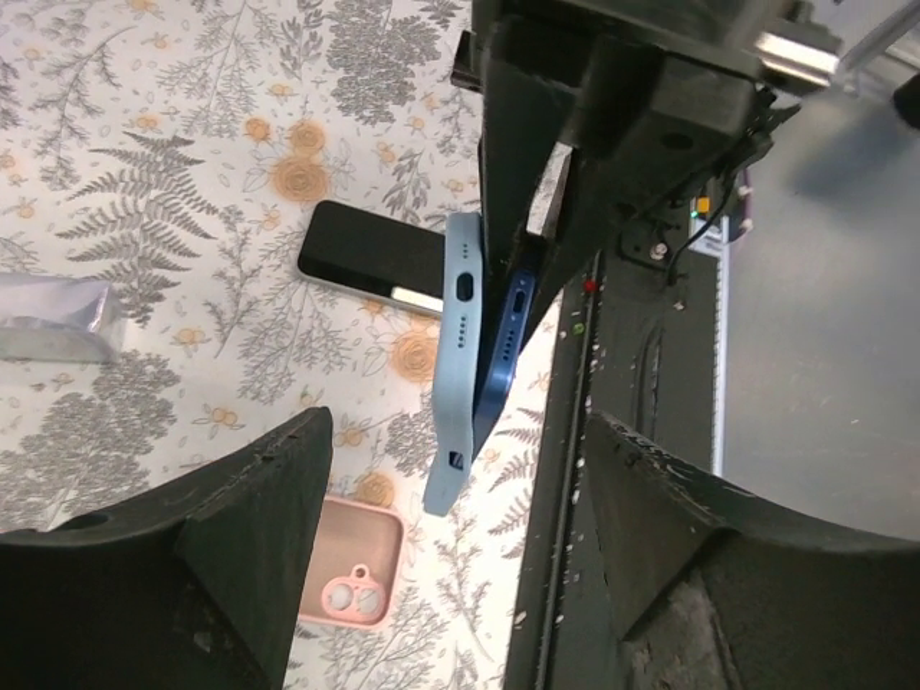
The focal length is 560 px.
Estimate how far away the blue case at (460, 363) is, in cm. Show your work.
Physical span ≈ 1.1 cm
Opposite edges: (436, 362), (476, 365)
Apparent span = √((476 - 436)² + (365 - 362)²) = 40 px
Depth = focal length × physical span / apparent span = 560 × 1.1 / 40 = 15.4 cm
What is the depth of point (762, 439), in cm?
49.0
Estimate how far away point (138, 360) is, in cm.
37.5
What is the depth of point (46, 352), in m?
0.35
